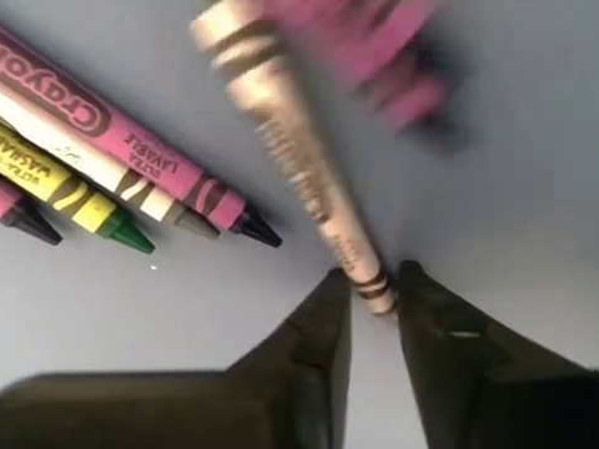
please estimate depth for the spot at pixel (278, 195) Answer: 0.091 metres
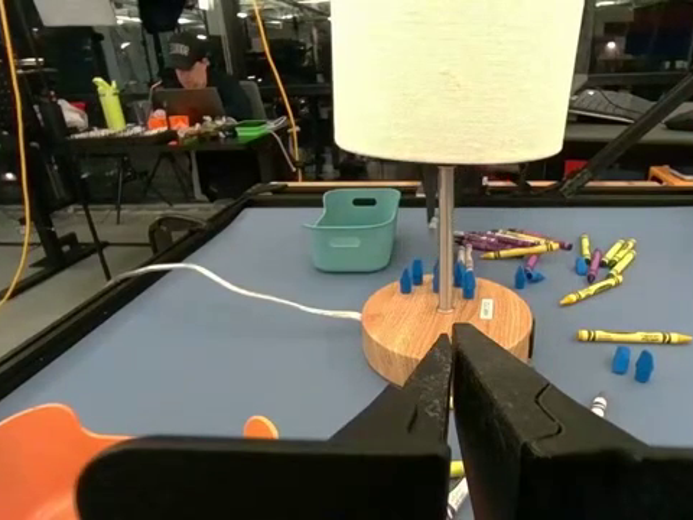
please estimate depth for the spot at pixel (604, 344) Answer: 0.370 metres
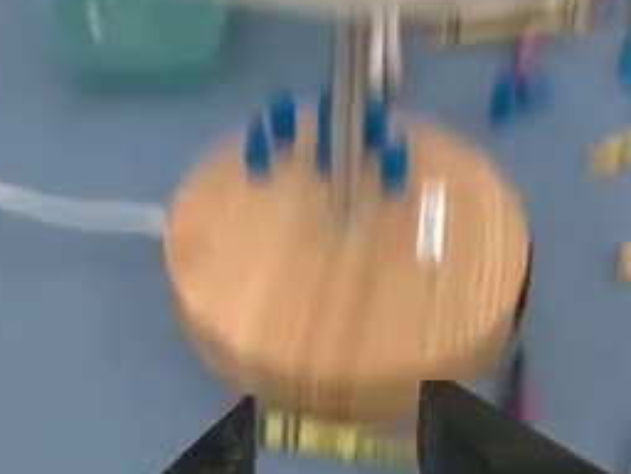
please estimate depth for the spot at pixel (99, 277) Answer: 0.335 metres
